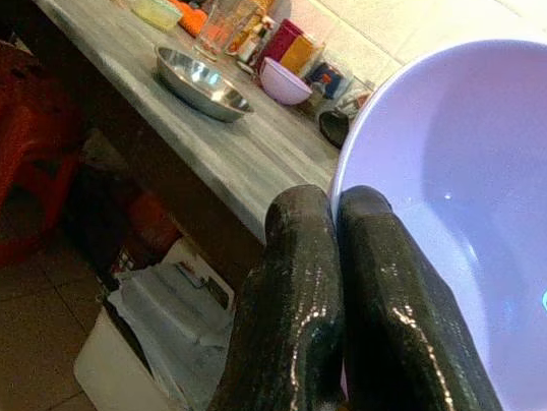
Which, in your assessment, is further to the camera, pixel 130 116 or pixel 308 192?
pixel 130 116

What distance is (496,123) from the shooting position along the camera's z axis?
13.2cm

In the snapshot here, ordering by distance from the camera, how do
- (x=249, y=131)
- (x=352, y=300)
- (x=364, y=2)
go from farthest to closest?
(x=364, y=2) > (x=249, y=131) > (x=352, y=300)

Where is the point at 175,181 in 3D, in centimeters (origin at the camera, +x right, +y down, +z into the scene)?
(-10.8, -2.7, 45.6)

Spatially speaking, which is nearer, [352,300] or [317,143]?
[352,300]

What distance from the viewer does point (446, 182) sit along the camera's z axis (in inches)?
5.62

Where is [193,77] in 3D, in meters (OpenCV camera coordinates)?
(-0.122, -0.195, 0.625)

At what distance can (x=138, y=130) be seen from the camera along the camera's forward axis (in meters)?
0.475

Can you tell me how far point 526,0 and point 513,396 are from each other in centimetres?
103.7

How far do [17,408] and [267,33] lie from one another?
101.5 centimetres

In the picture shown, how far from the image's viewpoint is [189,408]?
79.6cm

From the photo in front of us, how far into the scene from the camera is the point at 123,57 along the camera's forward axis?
54.2 cm

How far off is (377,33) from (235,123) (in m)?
0.650

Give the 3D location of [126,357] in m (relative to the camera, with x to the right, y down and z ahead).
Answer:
(-0.304, 0.315, 0.873)

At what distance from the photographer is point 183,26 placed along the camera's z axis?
0.959 metres

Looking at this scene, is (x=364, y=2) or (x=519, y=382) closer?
(x=519, y=382)

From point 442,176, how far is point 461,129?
0.057 ft

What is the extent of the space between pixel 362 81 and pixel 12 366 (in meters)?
1.044

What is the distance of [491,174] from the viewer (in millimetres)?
143

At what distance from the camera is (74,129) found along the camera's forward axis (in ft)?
2.943

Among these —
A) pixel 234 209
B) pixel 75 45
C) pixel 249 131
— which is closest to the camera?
pixel 234 209

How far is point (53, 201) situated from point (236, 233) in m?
0.810

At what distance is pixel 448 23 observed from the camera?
96.9 centimetres
